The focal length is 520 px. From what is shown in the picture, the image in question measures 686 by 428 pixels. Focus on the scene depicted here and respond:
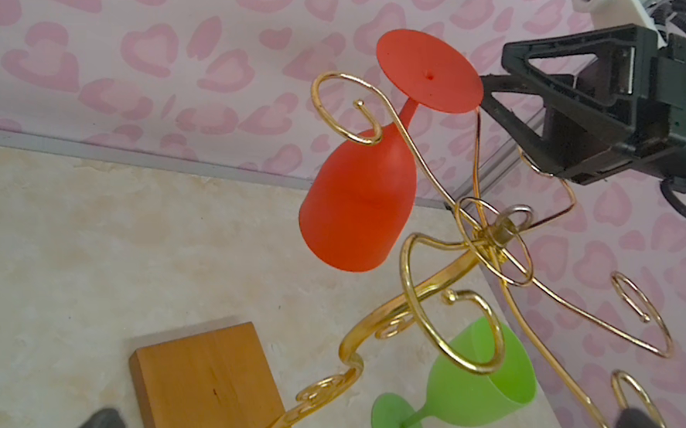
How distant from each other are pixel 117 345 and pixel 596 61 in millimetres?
441

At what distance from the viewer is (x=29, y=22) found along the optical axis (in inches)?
18.34

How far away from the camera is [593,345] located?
83.5 centimetres

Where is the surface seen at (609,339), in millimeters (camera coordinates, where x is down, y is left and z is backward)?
(177, -414, -816)

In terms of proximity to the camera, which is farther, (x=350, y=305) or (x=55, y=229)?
(x=350, y=305)

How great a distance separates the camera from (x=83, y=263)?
0.502 meters

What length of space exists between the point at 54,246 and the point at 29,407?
13.5cm

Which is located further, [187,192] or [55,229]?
[187,192]

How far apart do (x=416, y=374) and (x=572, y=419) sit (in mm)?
337

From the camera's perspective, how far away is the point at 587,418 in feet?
2.730

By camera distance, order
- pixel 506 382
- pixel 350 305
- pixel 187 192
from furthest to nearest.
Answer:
pixel 350 305 > pixel 187 192 > pixel 506 382

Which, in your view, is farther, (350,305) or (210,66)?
(350,305)

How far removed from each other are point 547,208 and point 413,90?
670mm

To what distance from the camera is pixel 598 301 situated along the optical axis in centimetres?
83.1

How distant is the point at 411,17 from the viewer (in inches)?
24.28

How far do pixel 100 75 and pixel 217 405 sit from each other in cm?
32.6

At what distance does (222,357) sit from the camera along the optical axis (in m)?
0.510

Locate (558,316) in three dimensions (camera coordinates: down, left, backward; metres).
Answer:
(0.155, -0.360, -0.880)

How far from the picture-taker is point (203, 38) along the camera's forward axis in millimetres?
541

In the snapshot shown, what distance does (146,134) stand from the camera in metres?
0.619

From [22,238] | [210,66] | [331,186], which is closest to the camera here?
[331,186]

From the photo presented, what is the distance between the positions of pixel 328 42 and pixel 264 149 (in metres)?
0.177

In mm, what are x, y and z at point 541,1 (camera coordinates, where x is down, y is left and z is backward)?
(-273, -272, -670)
